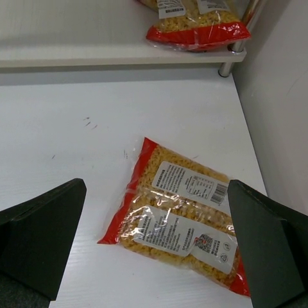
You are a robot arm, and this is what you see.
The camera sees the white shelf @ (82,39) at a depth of 43.4 cm.
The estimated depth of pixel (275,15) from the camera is 39.4 cm.
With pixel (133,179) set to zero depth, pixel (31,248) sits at -28.2 cm.
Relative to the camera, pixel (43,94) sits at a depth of 46.2 cm.
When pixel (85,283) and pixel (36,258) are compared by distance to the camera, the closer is pixel (36,258).
